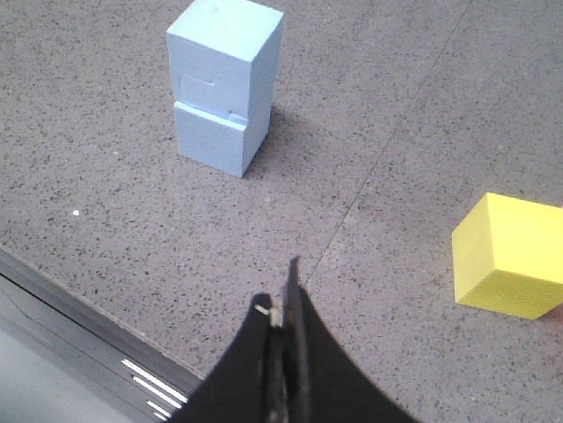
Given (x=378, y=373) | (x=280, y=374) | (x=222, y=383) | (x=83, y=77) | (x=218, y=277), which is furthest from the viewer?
(x=83, y=77)

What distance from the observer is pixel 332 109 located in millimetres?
443

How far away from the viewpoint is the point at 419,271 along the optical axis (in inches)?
14.13

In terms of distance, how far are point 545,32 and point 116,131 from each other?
20.13 inches

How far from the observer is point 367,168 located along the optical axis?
0.408 metres

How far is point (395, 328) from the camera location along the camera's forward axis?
0.332m

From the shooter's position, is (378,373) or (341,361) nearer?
(341,361)

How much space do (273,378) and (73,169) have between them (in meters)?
0.334

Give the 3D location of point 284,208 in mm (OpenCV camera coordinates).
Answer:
(2, -2, 374)

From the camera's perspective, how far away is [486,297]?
33.1 cm

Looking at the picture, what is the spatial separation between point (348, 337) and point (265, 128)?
18.6cm

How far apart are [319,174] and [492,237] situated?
0.481 ft

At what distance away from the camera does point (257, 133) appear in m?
0.375

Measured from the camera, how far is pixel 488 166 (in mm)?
428

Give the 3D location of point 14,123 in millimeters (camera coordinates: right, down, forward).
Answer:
(-226, -74, 386)

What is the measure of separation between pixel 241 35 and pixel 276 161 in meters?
0.123

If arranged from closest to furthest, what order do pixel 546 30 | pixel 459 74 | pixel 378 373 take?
pixel 378 373
pixel 459 74
pixel 546 30

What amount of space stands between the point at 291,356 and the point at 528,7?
2.138 feet

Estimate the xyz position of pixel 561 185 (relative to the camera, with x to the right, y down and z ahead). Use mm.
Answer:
(254, -24, 426)

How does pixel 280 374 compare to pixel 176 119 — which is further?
pixel 176 119

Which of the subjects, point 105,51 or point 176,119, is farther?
point 105,51

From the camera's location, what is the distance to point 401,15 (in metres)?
0.543

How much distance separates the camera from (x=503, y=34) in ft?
1.795
